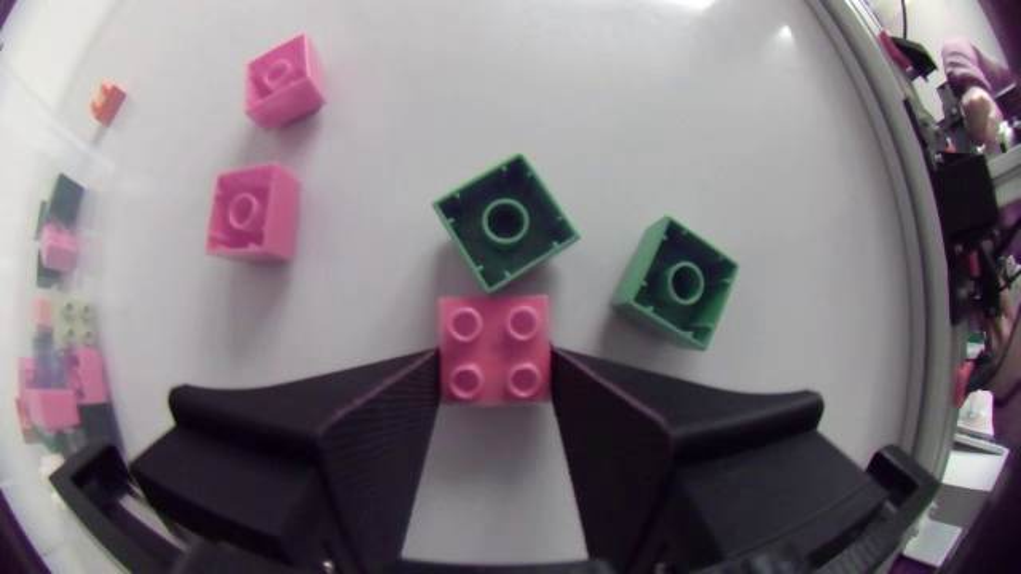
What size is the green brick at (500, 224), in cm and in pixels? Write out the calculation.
Real size ≈ 3.2 cm
Edge pixels: (460, 250), (549, 194)
Size in the image = √((549 − 460)² + (250 − 194)²) = 105 px
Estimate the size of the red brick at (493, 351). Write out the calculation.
Real size ≈ 3.1 cm
Edge pixels: (440, 352), (550, 350)
Size in the image = √((550 − 440)² + (352 − 350)²) = 110 px
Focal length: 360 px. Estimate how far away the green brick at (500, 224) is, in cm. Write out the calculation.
Depth = focal length × real size ÷ size in the image = 360 × 3.2 ÷ 105 = 11.0 cm
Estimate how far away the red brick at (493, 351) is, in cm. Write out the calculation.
Depth = focal length × real size ÷ size in the image = 360 × 3.1 ÷ 110 = 10.1 cm
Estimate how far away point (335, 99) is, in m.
0.136
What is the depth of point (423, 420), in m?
0.082
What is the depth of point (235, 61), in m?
0.144
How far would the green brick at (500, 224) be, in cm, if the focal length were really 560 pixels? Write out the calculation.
Depth = focal length × real size ÷ size in the image = 560 × 3.2 ÷ 105 = 17.1 cm
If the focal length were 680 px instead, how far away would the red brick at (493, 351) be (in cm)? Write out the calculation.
Depth = focal length × real size ÷ size in the image = 680 × 3.1 ÷ 110 = 19.2 cm
